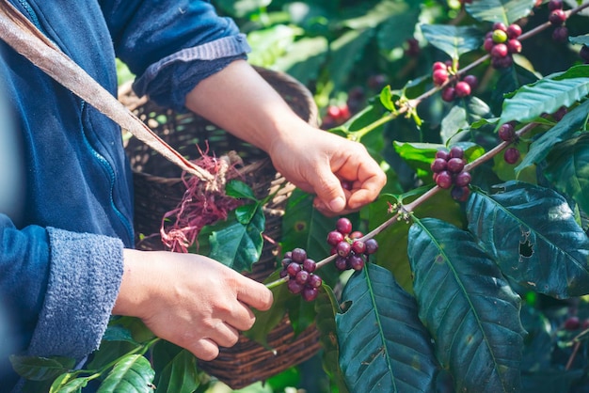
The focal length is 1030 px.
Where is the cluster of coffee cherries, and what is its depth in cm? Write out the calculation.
Position in the image: (452, 172)
Opposite edges: (443, 149), (463, 201)
Size in pixels = √((463 − 443)² + (201 − 149)²) = 56 px
True size ≈ 4.9 cm
Depth = focal length × true size / size in pixels = 1030 × 4.9 / 56 = 90.1 cm
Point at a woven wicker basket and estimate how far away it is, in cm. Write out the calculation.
Position in the image: (263, 183)
Opposite edges: (190, 116), (272, 375)
Size in pixels = √((272 − 190)² + (375 − 116)²) = 272 px
True size ≈ 28.4 cm
Depth = focal length × true size / size in pixels = 1030 × 28.4 / 272 = 107.5 cm
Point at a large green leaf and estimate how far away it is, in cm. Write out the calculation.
Position in the image: (239, 243)
Opposite edges: (219, 261), (264, 219)
Size in pixels = √((264 − 219)² + (261 − 219)²) = 62 px
True size ≈ 5.7 cm
Depth = focal length × true size / size in pixels = 1030 × 5.7 / 62 = 94.7 cm
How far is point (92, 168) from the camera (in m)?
0.93
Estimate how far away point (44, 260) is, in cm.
81.2
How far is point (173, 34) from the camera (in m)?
1.03
